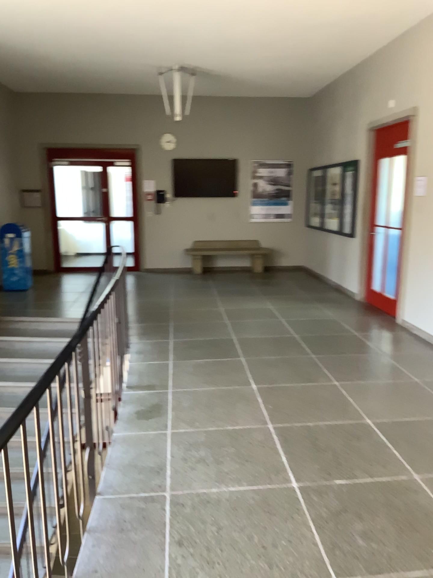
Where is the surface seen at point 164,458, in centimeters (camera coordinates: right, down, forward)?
(-30, 105, 288)

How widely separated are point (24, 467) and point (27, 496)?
0.34 feet

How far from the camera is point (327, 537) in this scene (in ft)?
7.25

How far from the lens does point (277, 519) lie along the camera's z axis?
7.66ft

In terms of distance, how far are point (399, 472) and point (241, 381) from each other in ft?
5.07

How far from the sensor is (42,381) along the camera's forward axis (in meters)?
1.83

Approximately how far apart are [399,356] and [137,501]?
3041 mm

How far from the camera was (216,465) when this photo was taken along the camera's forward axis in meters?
2.80

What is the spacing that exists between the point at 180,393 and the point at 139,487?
1231 mm

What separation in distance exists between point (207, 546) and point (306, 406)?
1574mm

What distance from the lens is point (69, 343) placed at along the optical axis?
7.32 feet

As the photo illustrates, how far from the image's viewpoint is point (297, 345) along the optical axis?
4.88 meters

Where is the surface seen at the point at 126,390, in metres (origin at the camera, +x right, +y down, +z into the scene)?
(-0.71, 0.85, 3.82)

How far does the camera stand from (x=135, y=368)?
4273mm

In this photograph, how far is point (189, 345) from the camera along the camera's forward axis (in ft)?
16.0

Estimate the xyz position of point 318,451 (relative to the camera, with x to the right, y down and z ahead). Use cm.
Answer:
(62, 103, 294)

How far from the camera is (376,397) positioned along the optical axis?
369 cm
